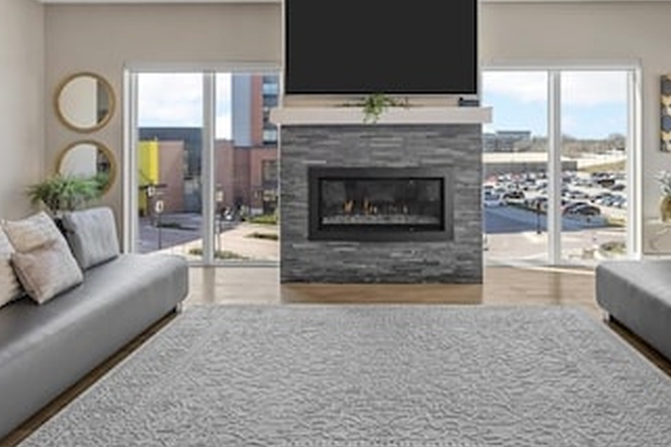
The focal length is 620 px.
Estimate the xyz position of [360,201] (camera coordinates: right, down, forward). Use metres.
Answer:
(0.25, -0.23, 5.84)

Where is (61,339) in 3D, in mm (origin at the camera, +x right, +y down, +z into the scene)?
(-1232, 507, 2991)

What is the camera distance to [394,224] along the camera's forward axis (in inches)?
226

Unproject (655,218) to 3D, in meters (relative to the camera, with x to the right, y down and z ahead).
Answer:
(3.16, -0.06, 5.92)

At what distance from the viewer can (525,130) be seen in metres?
6.03

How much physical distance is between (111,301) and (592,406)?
2504 mm

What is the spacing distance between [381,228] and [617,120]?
2663 mm

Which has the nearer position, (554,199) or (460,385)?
(460,385)

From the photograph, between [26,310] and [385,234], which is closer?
[26,310]

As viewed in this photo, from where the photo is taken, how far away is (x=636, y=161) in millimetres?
5926

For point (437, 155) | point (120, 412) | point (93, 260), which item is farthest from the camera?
point (437, 155)

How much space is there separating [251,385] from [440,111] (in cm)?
318

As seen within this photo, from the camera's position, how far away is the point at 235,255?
6434 mm

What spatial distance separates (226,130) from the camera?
628cm

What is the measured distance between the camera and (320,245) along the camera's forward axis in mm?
5701

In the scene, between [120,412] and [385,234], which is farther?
[385,234]

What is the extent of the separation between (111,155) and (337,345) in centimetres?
371

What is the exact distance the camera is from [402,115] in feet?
18.0

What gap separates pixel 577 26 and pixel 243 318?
421cm

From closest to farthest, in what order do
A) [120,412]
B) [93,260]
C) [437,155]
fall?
[120,412]
[93,260]
[437,155]

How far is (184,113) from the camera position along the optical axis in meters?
6.31

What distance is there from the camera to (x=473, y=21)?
5209 millimetres

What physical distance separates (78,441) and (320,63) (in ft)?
12.0
